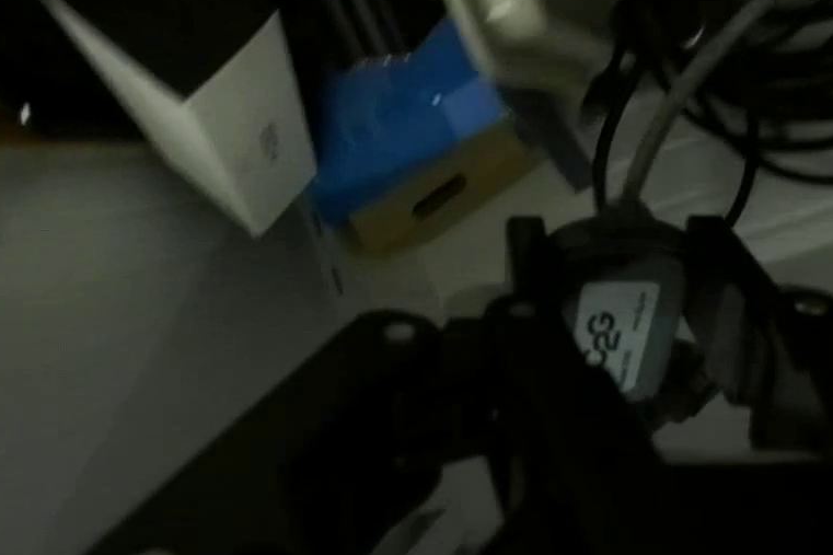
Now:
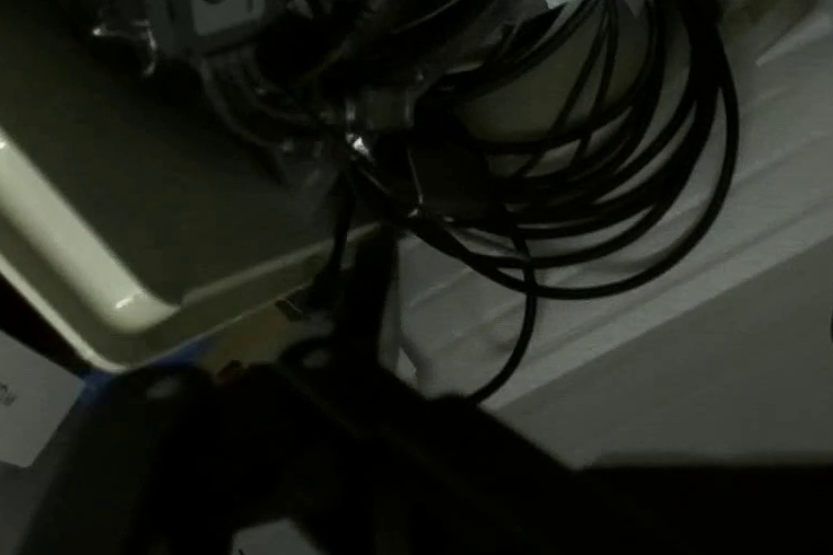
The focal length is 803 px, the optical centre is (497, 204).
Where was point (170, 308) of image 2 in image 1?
[541, 27]
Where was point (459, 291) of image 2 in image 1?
[676, 156]
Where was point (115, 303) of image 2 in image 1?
[499, 4]
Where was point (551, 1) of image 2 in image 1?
out of view
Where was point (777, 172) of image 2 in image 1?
out of view
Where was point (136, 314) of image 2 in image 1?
[511, 23]
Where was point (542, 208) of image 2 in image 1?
[784, 84]
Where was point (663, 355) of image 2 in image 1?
out of view
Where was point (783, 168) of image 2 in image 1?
out of view
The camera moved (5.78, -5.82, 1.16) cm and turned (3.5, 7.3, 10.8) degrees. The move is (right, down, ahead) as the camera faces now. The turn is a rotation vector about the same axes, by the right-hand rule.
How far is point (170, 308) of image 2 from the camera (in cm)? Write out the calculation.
Match in image 1: (541, 27)
Lens distortion: small
With the camera's turn undone = (541, 27) rotated by (-3.5, -7.3, -10.8) degrees = (410, 82)
Shift in x = 410 - 170 = 240 px
Pixels from centre = 410 - 497 = -87 px
Depth = (focal length * move right - pixels from centre * move ahead) / shift = (803 * 5.78 - (-87) * 1.16) / 240 = (4641.34 - (-100.92)) / 240 = 4742.26 / 240 = 19.8 cm
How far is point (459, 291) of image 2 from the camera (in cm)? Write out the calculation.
Match in image 1: (676, 156)
Lens distortion: small
With the camera's turn undone = (676, 156) rotated by (-3.5, -7.3, -10.8) degrees = (564, 183)
Shift in y = 183 - 291 = -108 px
Pixels from centre = 183 - 204 = -21 px
Depth = (focal length * move down - pixels from centre * move ahead) / shift = (803 * (-5.82) - (-21) * 1.16) / (-108) = (-4673.46 - (-24.36)) / (-108) = -4649.1 / (-108) = 43.0 cm
